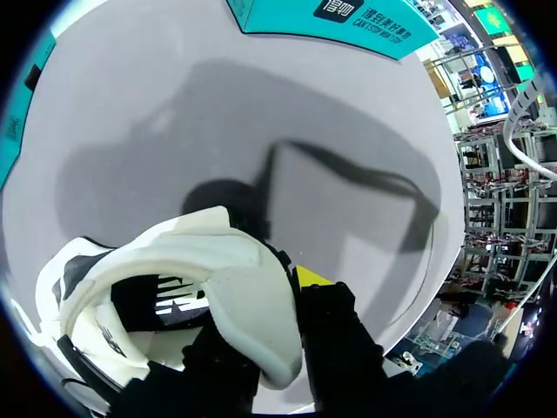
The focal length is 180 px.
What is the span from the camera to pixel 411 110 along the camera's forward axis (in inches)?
10.44

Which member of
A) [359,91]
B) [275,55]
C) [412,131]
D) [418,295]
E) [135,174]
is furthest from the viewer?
[418,295]

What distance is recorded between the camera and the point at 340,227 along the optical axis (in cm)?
19.3

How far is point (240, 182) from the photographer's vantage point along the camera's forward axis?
15.7 centimetres

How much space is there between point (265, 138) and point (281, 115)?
0.103 ft

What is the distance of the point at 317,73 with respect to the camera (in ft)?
0.613

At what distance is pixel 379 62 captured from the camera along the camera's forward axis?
0.239 metres

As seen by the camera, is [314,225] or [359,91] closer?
[314,225]

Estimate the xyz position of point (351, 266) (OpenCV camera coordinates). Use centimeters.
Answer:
(8.5, 7.9, 20.0)

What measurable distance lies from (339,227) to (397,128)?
0.198 meters

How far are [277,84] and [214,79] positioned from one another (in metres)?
0.066

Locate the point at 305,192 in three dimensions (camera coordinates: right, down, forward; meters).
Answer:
(0.025, -0.008, 0.178)

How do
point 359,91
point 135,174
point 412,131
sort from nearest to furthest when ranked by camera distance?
point 135,174 < point 359,91 < point 412,131

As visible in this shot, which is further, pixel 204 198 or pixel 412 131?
pixel 412 131

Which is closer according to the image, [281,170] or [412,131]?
[281,170]

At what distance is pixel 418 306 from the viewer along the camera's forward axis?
0.288m

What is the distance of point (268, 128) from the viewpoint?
166 millimetres

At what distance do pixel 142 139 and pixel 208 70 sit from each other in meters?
0.095

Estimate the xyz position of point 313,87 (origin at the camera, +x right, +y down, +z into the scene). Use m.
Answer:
(0.039, -0.132, 0.184)

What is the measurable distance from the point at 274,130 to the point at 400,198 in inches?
8.21

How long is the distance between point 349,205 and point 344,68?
0.642ft

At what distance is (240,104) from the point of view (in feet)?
0.513

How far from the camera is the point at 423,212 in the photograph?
0.266m
